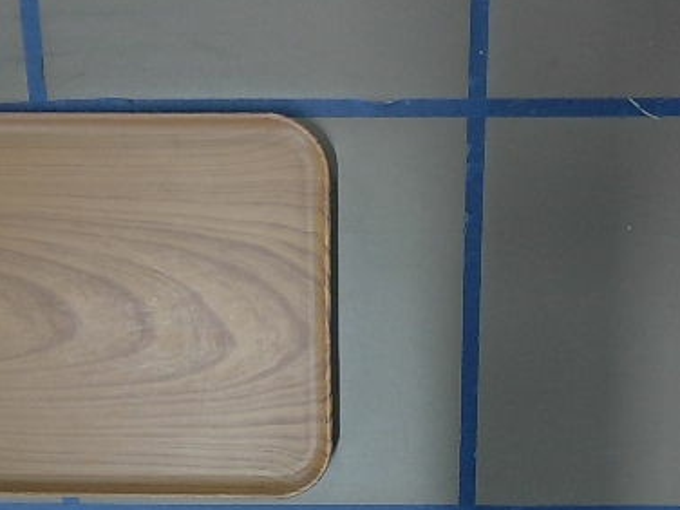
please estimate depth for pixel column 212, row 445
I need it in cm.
49.8 cm
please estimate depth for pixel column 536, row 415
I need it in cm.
48.6 cm
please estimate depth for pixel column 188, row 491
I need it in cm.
50.3 cm
